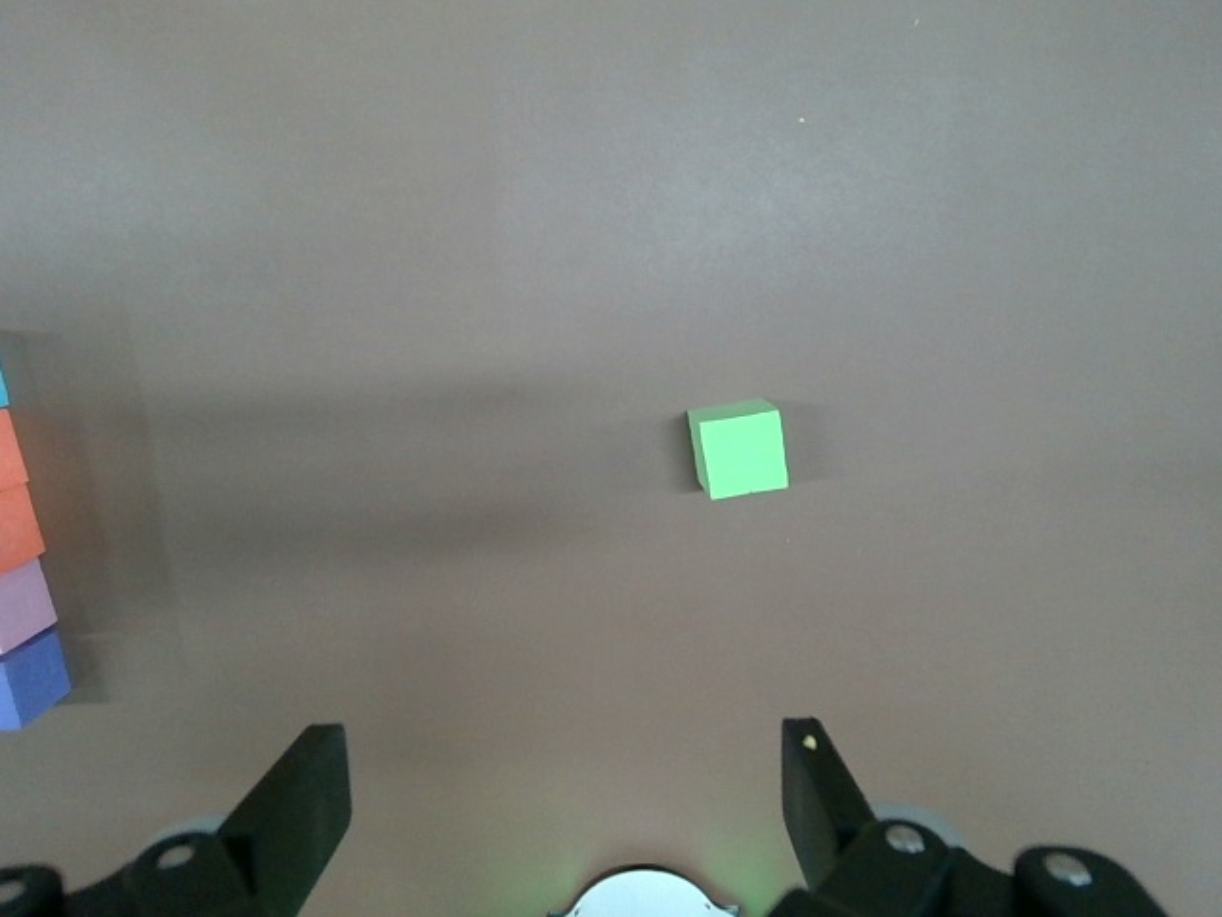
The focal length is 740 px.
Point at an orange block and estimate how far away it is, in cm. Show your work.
Position in the image: (23, 545)
Edges: (22, 486), (22, 564)
Size in pixels = 564 - 486 = 78 px
Actual size ≈ 6.3 cm
Depth = focal length * actual size / size in pixels = 740 * 6.3 / 78 = 59.8 cm
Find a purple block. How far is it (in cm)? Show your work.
Position in the image: (27, 612)
Edges: (28, 562), (28, 639)
Size in pixels = 639 - 562 = 77 px
Actual size ≈ 6.2 cm
Depth = focal length * actual size / size in pixels = 740 * 6.2 / 77 = 59.6 cm
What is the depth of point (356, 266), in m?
0.562
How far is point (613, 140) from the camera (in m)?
0.541
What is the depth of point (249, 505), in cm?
60.8
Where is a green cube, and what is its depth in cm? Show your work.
Position in the image: (736, 438)
Edges: (732, 403), (746, 493)
Size in pixels = sqrt((746 - 732)^2 + (493 - 403)^2) = 91 px
Actual size ≈ 7.1 cm
Depth = focal length * actual size / size in pixels = 740 * 7.1 / 91 = 57.7 cm
